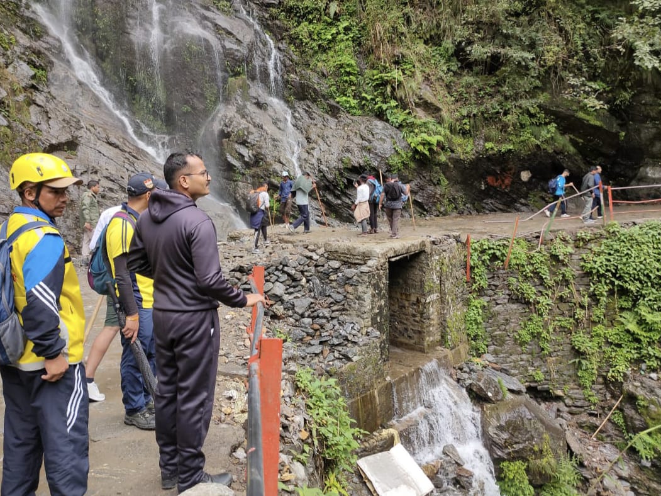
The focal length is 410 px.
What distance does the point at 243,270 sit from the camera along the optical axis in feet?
25.8

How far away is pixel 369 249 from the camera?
7428 mm

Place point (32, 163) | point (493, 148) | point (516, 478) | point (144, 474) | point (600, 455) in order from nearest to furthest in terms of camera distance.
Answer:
point (32, 163) → point (144, 474) → point (516, 478) → point (600, 455) → point (493, 148)

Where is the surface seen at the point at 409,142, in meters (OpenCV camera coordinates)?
(2.55, -3.39, 13.33)

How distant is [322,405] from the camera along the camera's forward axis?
15.8ft

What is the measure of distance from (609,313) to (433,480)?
600cm

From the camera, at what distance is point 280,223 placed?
44.6ft

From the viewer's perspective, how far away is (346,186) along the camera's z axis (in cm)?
1337

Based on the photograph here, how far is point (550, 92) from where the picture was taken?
13329 millimetres

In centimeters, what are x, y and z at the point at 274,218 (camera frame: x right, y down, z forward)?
(-182, -97, 1341)

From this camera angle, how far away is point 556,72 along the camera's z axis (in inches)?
526

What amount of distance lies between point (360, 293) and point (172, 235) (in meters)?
5.27

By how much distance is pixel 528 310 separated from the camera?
9.88 metres

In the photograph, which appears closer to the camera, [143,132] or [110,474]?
[110,474]

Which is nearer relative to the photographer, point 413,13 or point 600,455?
point 600,455

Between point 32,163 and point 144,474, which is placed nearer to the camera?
point 32,163

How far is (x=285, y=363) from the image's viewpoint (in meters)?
5.57

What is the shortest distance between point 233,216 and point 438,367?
7778 millimetres

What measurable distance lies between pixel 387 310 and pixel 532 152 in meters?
8.84

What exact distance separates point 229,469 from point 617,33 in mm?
14314

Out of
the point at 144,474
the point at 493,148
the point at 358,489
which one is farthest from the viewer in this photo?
the point at 493,148

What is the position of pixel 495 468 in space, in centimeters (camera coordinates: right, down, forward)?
(309, 413, 780)

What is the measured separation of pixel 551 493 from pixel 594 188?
6.87m
